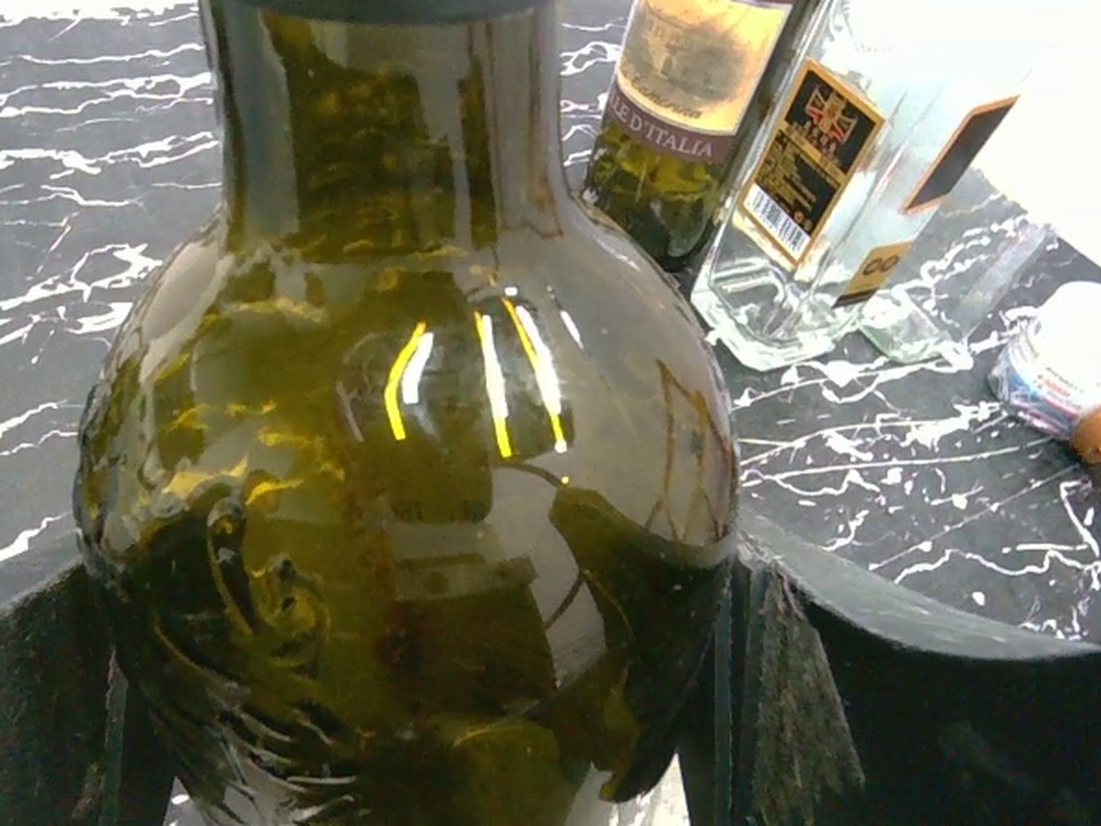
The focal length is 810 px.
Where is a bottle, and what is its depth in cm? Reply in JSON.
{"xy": [403, 487], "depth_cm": 7.2}
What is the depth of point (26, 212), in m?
0.377
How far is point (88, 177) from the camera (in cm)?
40.0
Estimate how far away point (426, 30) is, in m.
0.063
